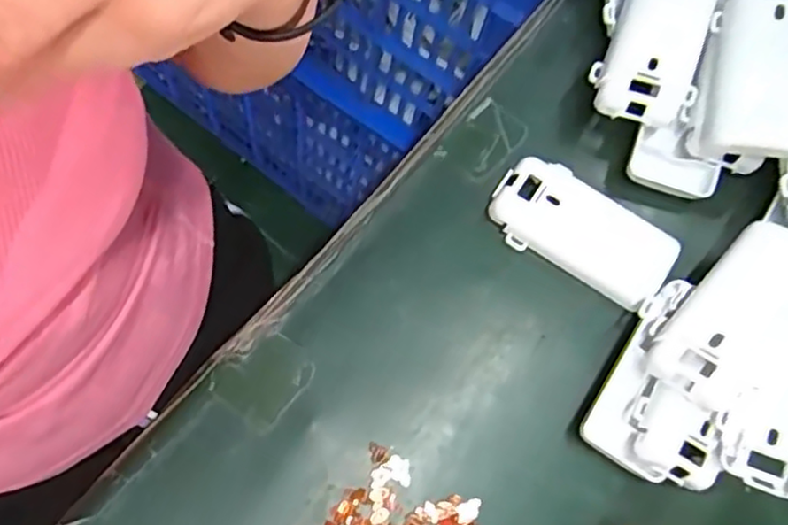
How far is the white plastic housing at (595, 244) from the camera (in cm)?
35.1
